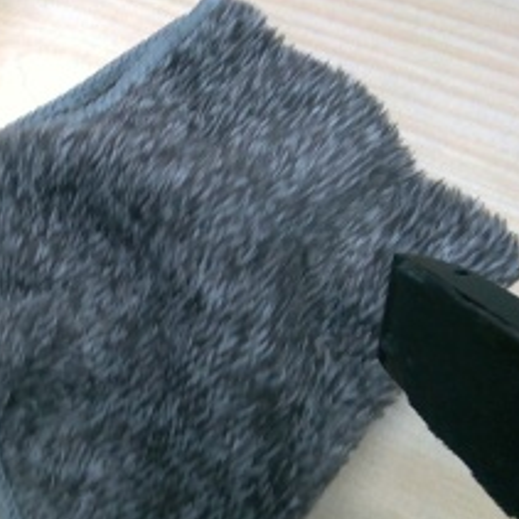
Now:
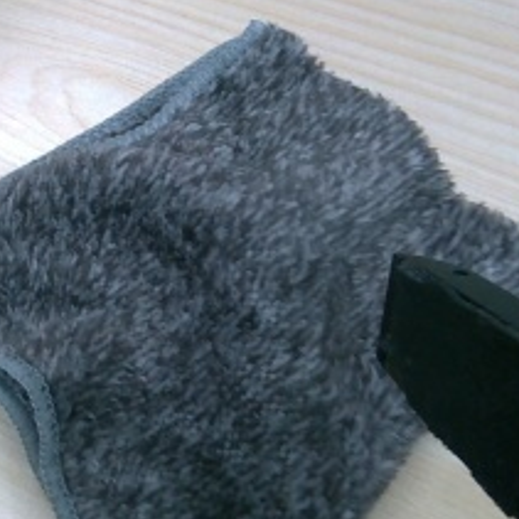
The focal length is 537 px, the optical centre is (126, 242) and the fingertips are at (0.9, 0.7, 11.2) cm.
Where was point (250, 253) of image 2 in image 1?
[198, 233]
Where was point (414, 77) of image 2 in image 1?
[379, 51]
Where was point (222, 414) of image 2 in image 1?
[168, 399]
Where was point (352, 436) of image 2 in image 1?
[302, 421]
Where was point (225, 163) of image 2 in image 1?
[176, 140]
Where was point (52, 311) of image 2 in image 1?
out of view
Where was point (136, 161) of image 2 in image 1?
[82, 137]
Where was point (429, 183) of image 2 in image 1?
[387, 160]
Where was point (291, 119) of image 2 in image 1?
[247, 94]
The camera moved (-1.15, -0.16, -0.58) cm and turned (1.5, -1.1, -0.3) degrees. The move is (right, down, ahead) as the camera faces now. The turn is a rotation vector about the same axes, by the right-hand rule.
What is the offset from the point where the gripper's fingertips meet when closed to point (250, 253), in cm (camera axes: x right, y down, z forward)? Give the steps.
Same point in image 1: (198, 233)
Lens distortion: small
With the camera's turn undone = (198, 233) rotated by (-1.5, 1.1, 0.3) degrees = (209, 247)
Shift in x = 209 - 250 = -41 px
Pixels from centre = 209 - 126 = 83 px
Depth = (focal length · move right - pixels from centre · move ahead) / shift = (537 · (-1.15) - 83 · (-0.58)) / (-41) = (-617.55 - (-48.14)) / (-41) = -569.41 / (-41) = 13.9 cm
Right of the camera = (x - centre x) · depth / focal length = (250 - 126) · 13.9 / 537 = 3.2 cm
Down from the camera = (y - centre y) · depth / focal length = (253 - 242) · 13.9 / 537 = 0.3 cm
From the fingertips = (right, down, depth) - fingertips = (3.2, 0.3, 13.9) - (0.9, 0.7, 11.2) = (2.3, -0.4, 2.7) cm
Is that point where the fingertips would close? no
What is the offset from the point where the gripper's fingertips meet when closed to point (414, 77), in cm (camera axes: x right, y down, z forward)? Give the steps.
Same point in image 1: (379, 51)
Lens distortion: small
With the camera's turn undone = (379, 51) rotated by (-1.5, 1.1, 0.3) degrees = (390, 66)
Shift in x = 390 - 414 = -24 px
Pixels from centre = 390 - 126 = 264 px
Depth = (focal length · move right - pixels from centre · move ahead) / shift = (537 · (-1.15) - 264 · (-0.58)) / (-24) = (-617.55 - (-153.12)) / (-24) = -464.43 / (-24) = 19.4 cm
Right of the camera = (x - centre x) · depth / focal length = (414 - 126) · 19.4 / 537 = 10.4 cm
Down from the camera = (y - centre y) · depth / focal length = (77 - 242) · 19.4 / 537 = -6.0 cm
From the fingertips = (right, down, depth) - fingertips = (10.4, -6.0, 19.4) - (0.9, 0.7, 11.2) = (9.5, -6.7, 8.2) cm
Is that point where the fingertips would close? no
